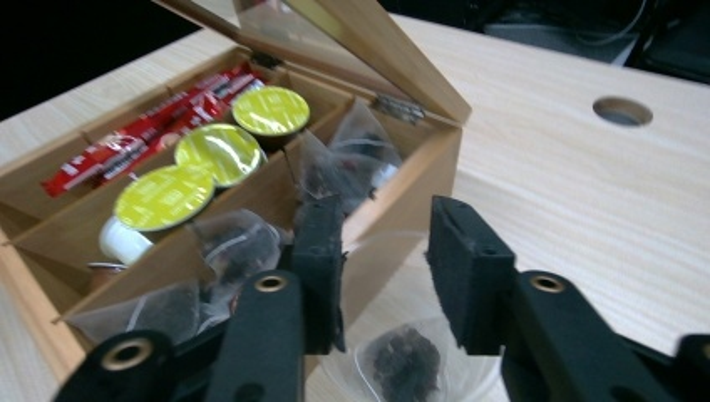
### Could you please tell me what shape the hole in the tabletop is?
The hole in the tabletop is round.

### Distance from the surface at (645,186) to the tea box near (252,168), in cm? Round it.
30 centimetres

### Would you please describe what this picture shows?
A dark two-fingered gripper is held over a light wooden table, beside an open wooden box with compartments holding red packets, small cups with yellow-green lids and clear pyramid-shaped bags, with another such bag in a clear container below the gripper.

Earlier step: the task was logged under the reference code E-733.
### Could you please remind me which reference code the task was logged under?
The task was logged under reference code E-733.

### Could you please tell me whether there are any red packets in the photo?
Yes, there are red packets in the photo.

